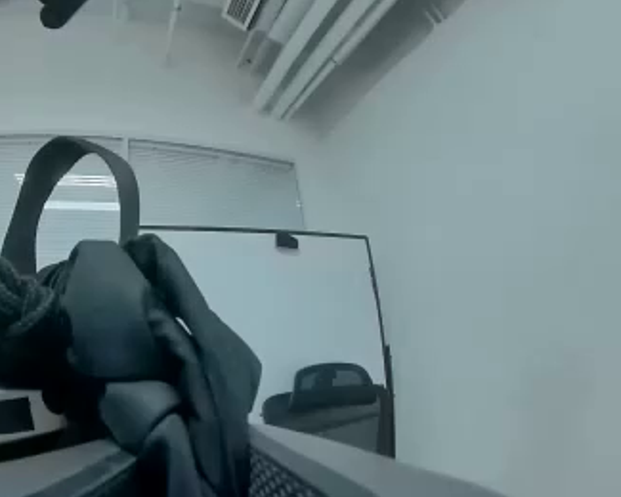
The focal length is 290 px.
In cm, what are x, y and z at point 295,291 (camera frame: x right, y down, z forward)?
(-6.4, 19.0, 130.5)

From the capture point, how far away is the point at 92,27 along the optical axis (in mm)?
1452

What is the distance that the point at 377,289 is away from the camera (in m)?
1.598

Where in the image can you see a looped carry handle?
[73,163]

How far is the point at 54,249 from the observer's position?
3.281ft

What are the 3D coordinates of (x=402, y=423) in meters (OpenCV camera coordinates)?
(0.545, 0.897, 1.453)

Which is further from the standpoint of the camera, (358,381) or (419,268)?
(419,268)

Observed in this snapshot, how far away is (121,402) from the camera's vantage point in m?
0.068

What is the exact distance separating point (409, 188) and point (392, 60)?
806mm

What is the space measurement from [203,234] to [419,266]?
108.8 cm

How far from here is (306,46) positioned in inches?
65.93

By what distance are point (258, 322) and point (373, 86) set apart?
63.85 inches

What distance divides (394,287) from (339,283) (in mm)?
387

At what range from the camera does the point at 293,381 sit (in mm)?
1052

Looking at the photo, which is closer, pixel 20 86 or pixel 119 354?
pixel 119 354

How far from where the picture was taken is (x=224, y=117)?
5.978 ft

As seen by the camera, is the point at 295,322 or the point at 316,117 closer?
the point at 295,322

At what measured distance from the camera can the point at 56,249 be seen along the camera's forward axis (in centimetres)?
100.7
